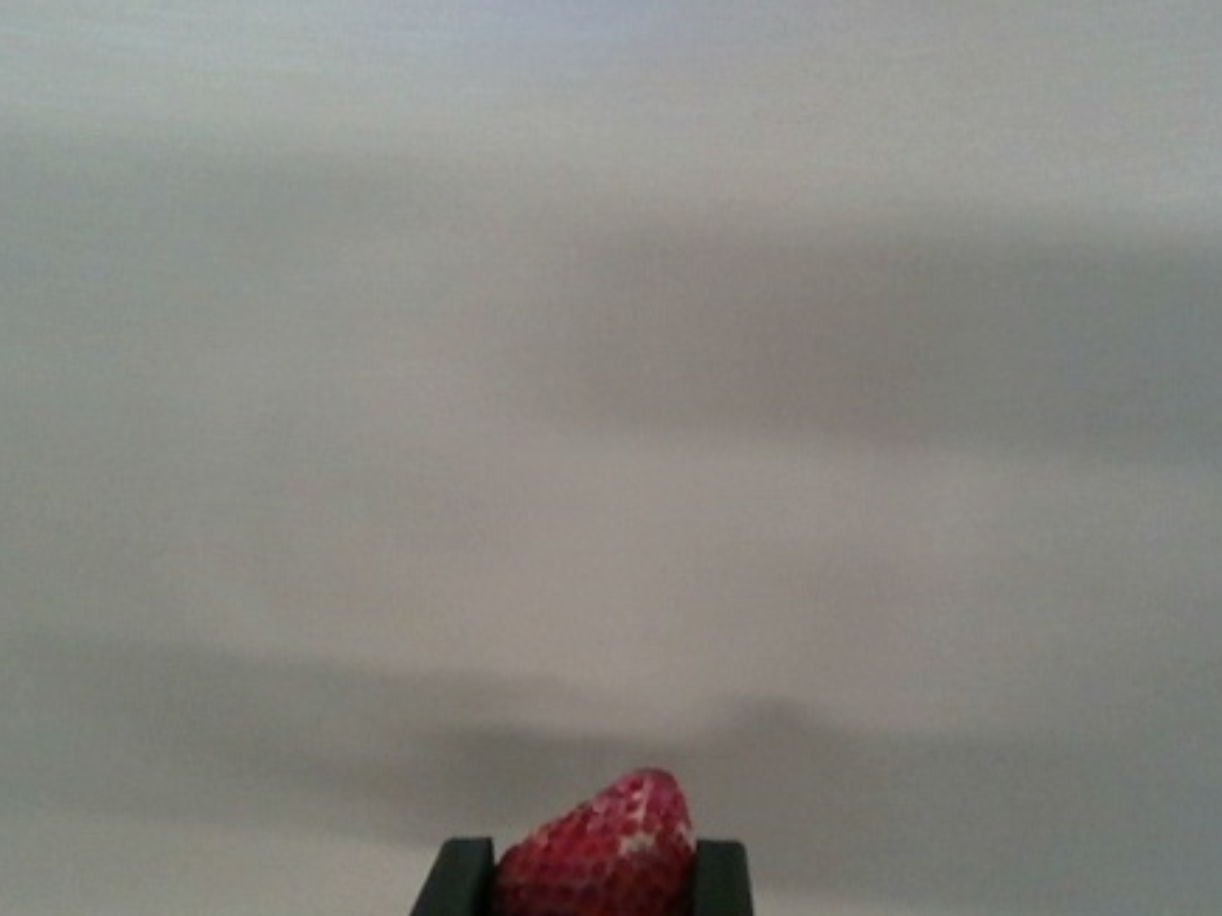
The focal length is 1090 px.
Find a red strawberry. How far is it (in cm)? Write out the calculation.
Pixel: (596, 892)
Edge pixels: (493, 904), (689, 904)
Size in the image = 689 - 493 = 196 px
Physical size ≈ 2.6 cm
Depth = focal length × physical size / size in the image = 1090 × 2.6 / 196 = 14.5 cm
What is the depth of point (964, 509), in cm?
17.7
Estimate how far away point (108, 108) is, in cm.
16.2
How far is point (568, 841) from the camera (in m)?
0.14
